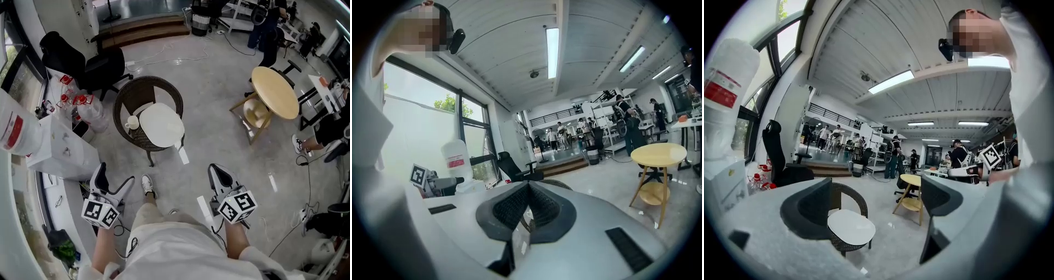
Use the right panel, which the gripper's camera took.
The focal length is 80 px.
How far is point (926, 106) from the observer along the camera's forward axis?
8.908 ft

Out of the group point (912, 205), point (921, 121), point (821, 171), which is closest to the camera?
point (912, 205)

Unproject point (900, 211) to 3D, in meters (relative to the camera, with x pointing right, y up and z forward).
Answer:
(0.420, -1.402, 1.229)

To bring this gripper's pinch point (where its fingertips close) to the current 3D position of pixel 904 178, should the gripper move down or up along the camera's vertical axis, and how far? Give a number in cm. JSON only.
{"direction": "down", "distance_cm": 56.9}

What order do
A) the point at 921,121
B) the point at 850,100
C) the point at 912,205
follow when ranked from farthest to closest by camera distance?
the point at 921,121 → the point at 850,100 → the point at 912,205

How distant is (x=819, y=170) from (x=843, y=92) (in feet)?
9.439

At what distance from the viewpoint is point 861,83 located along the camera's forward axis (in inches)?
88.52

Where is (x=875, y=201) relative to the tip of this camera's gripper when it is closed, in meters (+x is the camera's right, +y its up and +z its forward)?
(-0.071, -1.292, 1.405)

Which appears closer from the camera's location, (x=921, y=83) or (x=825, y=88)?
(x=921, y=83)

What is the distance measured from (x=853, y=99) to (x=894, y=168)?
3259 millimetres

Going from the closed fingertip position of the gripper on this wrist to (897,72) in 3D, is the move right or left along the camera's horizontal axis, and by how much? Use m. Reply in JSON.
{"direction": "right", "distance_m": 0.432}

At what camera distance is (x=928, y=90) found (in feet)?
6.460

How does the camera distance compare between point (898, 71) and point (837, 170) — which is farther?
point (837, 170)

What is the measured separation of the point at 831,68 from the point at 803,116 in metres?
1.494

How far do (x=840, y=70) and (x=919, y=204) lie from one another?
352.3cm

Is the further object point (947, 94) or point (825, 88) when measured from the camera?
point (825, 88)

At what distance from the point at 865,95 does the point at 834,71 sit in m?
1.285

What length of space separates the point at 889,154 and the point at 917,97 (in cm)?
228.1

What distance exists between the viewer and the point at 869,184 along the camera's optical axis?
2322mm

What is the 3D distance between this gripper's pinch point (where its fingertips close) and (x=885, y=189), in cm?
256.2

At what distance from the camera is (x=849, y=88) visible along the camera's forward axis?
8.388ft

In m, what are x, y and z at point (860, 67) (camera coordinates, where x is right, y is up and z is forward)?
(-0.454, 1.762, 1.663)

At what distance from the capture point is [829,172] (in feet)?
7.205

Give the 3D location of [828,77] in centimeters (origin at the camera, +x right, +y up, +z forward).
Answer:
(-160.5, 193.6, 203.1)

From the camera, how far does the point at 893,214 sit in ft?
3.738

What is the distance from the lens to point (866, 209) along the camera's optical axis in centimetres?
64.5

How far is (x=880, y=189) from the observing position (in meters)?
2.144
